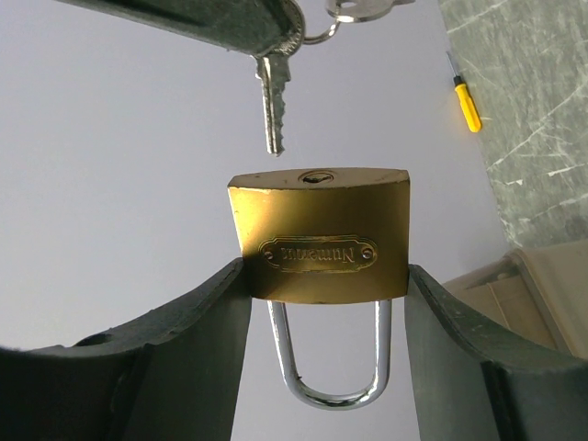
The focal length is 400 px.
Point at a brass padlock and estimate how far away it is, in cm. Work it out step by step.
Pixel: (322, 220)
Opposite edges: (238, 236), (408, 236)
Size in the image = 408 - 238 = 170 px
True size: about 5.5 cm
Distance from the camera = focal length * true size / size in the image = 400 * 5.5 / 170 = 12.9 cm
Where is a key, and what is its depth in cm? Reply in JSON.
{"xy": [273, 73], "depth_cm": 11.2}
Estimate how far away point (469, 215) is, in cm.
67.5
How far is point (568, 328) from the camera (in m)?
0.381
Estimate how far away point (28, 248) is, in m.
0.583
